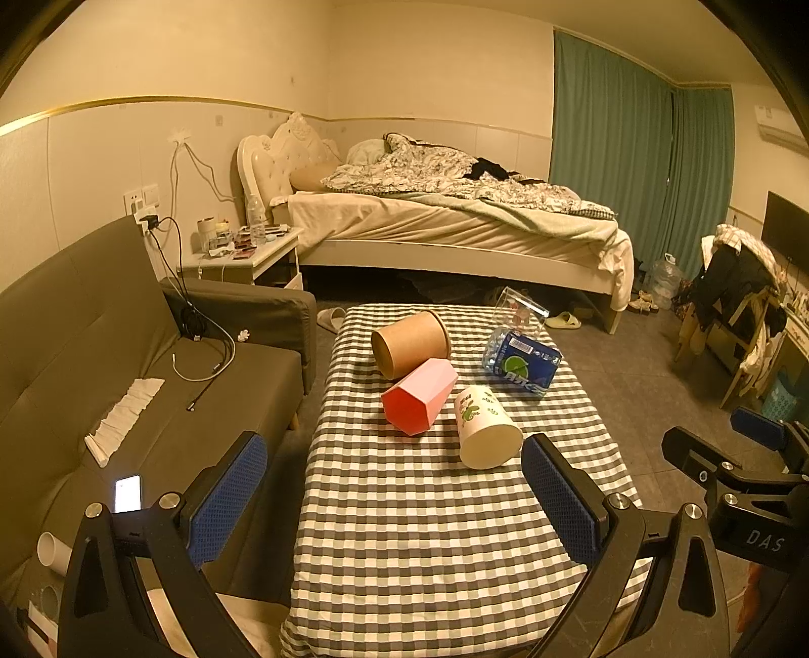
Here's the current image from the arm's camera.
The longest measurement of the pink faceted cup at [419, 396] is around 107 mm.
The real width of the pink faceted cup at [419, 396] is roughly 58 mm.
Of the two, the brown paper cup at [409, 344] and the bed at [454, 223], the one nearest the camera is the brown paper cup.
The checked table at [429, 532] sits 264 mm from the camera.
